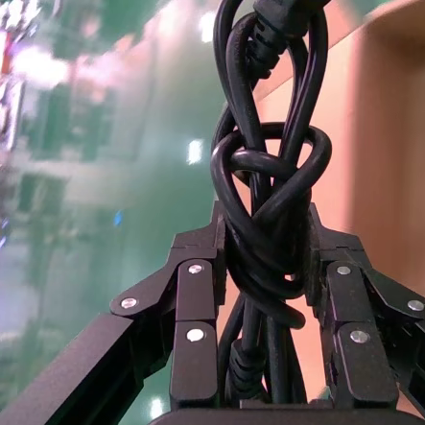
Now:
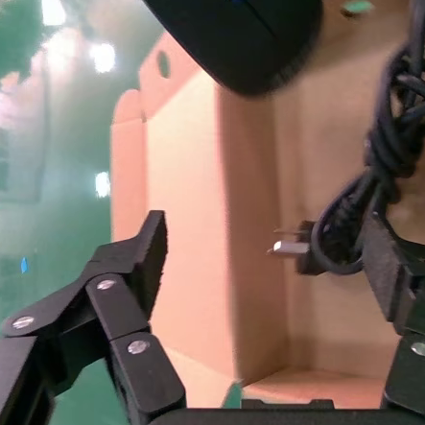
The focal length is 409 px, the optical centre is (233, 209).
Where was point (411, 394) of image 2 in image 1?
on the gripper
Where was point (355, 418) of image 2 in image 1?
on the gripper
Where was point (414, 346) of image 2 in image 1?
on the gripper
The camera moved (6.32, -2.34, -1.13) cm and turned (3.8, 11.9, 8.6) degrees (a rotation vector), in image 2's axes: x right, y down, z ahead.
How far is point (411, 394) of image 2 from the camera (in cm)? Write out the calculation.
In image 1: it moves with the camera, so can't triangulate
Estimated depth: about 8.1 cm
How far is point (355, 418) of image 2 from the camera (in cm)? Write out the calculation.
In image 1: it moves with the camera, so can't triangulate
Estimated depth: about 7.3 cm
